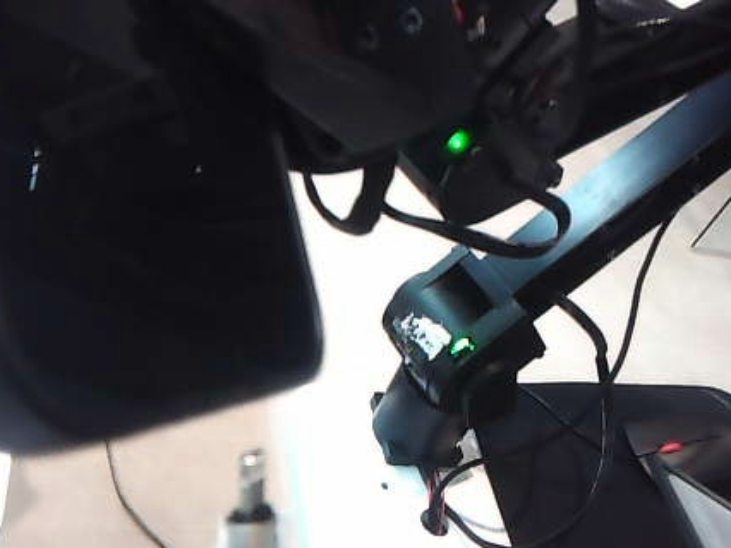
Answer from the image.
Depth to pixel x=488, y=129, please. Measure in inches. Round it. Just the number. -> 12
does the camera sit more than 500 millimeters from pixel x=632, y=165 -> no
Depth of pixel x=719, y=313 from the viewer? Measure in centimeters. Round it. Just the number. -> 262
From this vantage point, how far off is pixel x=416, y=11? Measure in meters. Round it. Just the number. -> 0.17
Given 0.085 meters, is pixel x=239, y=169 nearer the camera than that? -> no
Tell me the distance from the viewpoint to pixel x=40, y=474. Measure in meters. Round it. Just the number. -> 1.26
